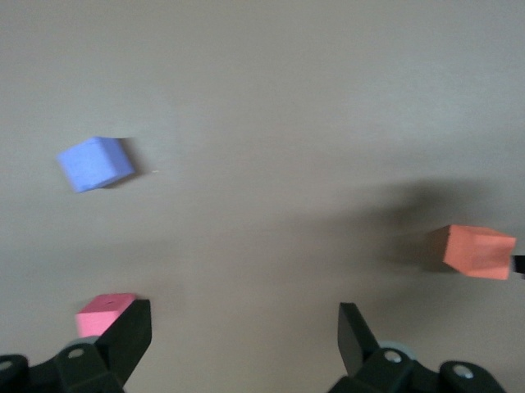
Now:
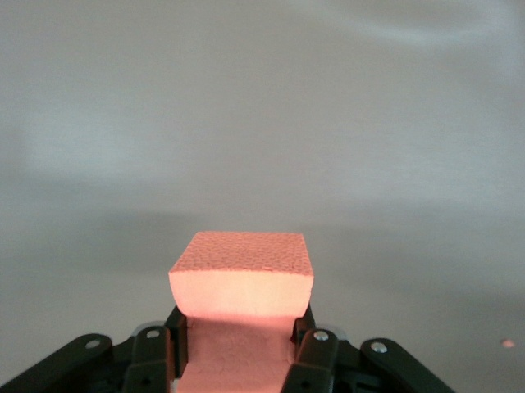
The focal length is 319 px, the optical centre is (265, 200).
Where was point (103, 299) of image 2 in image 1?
[260, 242]
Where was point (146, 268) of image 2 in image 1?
[289, 212]
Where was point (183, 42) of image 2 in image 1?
[288, 24]
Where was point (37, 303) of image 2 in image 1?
[211, 254]
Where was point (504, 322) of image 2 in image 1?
out of view
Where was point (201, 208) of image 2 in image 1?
[325, 156]
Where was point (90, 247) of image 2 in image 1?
[243, 204]
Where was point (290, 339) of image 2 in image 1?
moved
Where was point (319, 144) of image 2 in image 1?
[410, 85]
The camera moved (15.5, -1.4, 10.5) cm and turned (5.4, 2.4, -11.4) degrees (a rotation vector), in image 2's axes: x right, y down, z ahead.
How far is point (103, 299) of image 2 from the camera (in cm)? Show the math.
Same point in image 1: (260, 242)
Lens distortion: small
Without the rotation = (260, 242) rotated by (-5.4, -2.4, 11.4) degrees = (235, 270)
Shift in x = 235 - 103 = 132 px
Pixels from centre = 235 - 265 = -30 px
Depth = (focal length * move right - pixels from centre * move ahead) / shift = (319 * 15.5 - (-30) * 10.5) / 132 = (4944.5 - (-315)) / 132 = 5259.5 / 132 = 39.8 cm
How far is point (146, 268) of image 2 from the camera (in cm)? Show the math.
Same point in image 1: (289, 212)
Lens distortion: small
Without the rotation = (289, 212) rotated by (-5.4, -2.4, 11.4) degrees = (270, 245)
Shift in x = 270 - 146 = 124 px
Pixels from centre = 270 - 265 = 5 px
Depth = (focal length * move right - pixels from centre * move ahead) / shift = (319 * 15.5 - 5 * 10.5) / 124 = (4944.5 - 52.5) / 124 = 4892 / 124 = 39.5 cm
